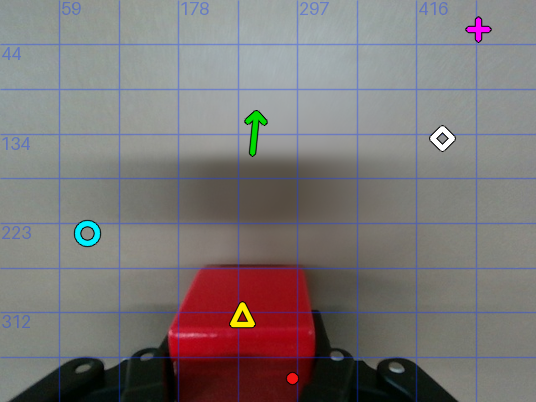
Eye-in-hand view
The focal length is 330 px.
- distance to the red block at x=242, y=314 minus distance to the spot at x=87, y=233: -35 mm
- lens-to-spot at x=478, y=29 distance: 128 mm
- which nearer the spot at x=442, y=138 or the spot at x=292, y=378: the spot at x=292, y=378
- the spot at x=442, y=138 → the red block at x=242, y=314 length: 110 mm
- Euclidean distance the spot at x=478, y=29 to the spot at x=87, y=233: 191 mm
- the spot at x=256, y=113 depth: 138 mm
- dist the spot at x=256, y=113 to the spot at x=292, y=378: 104 mm
